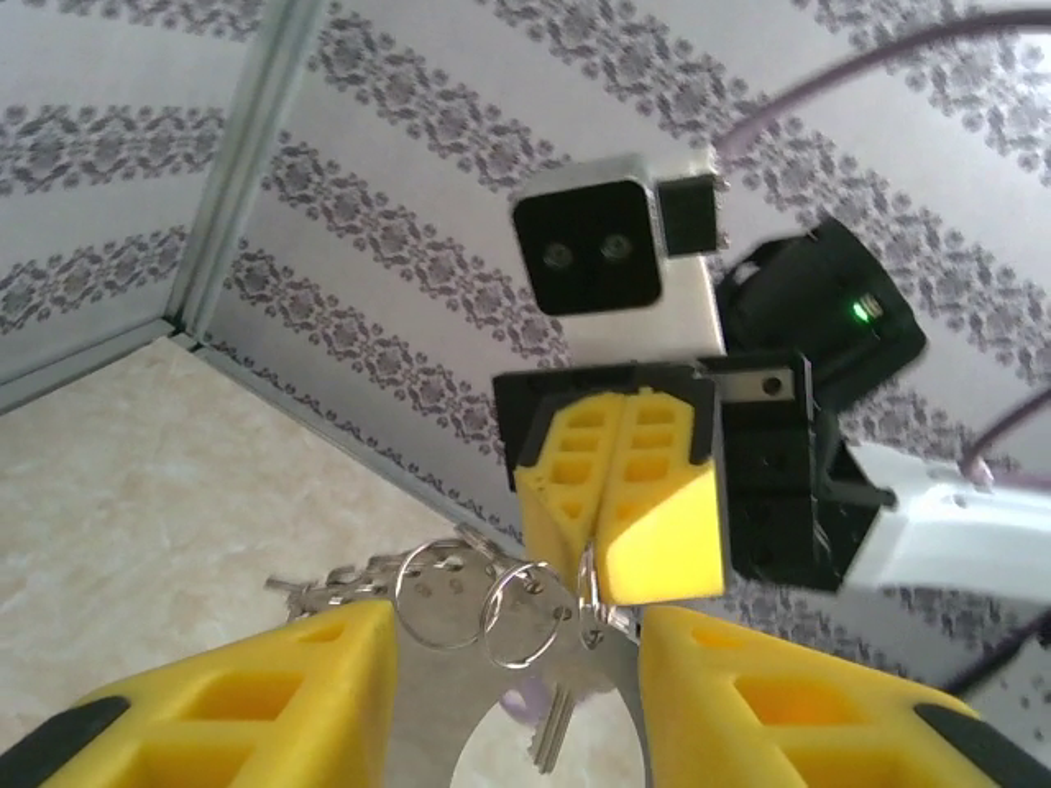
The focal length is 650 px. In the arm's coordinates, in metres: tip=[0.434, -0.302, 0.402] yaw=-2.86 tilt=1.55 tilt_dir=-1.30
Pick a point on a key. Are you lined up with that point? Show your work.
Key: pixel (552, 729)
Going straight down, the gripper lands: below the image
Error right in the image ≈ 0.036 m
Error up in the image ≈ 0.027 m
Image right, in the arm's axes = (cos(yaw), sin(yaw)) = (cos(-2.86), sin(-2.86)) = (-0.961, -0.278)
Image up, in the arm's axes = (-sin(yaw), cos(yaw)) = (0.278, -0.961)
Move = error right * image right + error up * image up = 0.036 * (-0.961, -0.278) + 0.027 * (0.278, -0.961) = (-0.027, -0.036) m
Goal = tip + move = (0.434, -0.302) + (-0.027, -0.036) = (0.407, -0.338) m
Distance to move = sqrt((-0.027)^2 + (-0.036)^2) = 0.045 m
Lined up (within 0.02 m)? 0.045 >= 0.02, so no
